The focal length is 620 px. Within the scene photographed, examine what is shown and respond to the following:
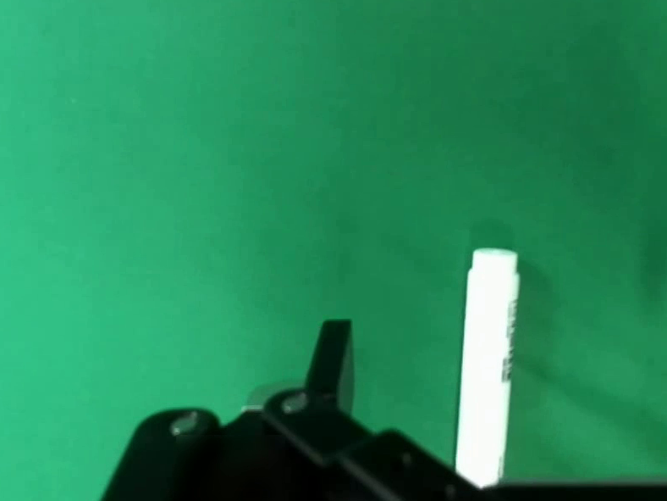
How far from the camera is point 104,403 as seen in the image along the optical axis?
21.5 cm

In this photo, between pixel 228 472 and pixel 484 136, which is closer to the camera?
pixel 228 472

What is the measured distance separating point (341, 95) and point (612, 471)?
0.147 m

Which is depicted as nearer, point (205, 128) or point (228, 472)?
point (228, 472)

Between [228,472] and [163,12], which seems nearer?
[228,472]

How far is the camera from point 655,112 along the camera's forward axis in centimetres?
17.0

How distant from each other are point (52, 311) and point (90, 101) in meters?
0.068

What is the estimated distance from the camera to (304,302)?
0.648 ft

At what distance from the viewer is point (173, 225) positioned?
199 mm

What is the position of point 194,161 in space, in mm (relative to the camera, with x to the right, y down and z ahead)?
(-41, -27, 194)

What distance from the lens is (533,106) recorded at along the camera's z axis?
0.175 metres

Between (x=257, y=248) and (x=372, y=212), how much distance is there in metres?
0.037

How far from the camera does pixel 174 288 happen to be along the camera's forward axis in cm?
20.3

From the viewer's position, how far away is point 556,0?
16.9 cm

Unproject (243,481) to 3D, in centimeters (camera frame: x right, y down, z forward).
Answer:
(-1.6, 4.2, 11.4)

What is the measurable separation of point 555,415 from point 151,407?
0.133 meters

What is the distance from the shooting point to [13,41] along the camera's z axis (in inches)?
7.68

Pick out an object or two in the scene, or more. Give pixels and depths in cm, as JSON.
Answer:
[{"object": "marker", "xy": [487, 369], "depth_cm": 18.5}]
